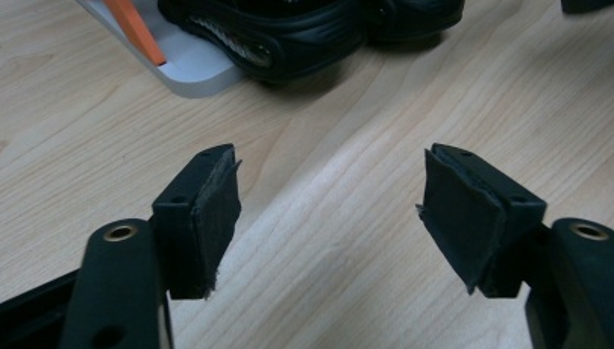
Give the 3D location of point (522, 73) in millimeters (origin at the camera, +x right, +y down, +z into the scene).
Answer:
(133, -62, 201)

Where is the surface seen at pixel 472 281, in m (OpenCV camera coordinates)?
(0.038, 0.024, 0.074)

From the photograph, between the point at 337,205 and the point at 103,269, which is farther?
the point at 337,205

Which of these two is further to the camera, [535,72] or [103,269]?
[535,72]

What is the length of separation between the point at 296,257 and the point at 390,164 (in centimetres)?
6.6

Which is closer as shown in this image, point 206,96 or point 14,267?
point 14,267

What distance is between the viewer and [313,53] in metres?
0.159

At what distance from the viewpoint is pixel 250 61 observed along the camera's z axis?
6.84 inches

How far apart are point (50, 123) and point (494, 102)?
0.255 metres

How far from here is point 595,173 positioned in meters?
0.159

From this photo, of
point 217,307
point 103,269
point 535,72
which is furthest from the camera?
point 535,72

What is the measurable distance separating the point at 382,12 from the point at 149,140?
15.3 cm

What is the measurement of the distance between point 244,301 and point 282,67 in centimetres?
10.8

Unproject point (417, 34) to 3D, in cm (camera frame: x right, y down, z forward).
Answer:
(6.7, -8.6, 20.0)

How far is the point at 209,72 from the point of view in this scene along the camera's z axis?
193 mm

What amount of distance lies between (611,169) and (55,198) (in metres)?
0.274

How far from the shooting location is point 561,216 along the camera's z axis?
147mm

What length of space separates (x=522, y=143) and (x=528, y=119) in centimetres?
2.0

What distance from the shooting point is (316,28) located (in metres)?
0.156

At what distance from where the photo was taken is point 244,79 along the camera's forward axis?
20.3 centimetres

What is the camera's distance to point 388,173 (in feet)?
0.531

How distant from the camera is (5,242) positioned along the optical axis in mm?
147

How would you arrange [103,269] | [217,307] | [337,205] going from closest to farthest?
1. [103,269]
2. [217,307]
3. [337,205]
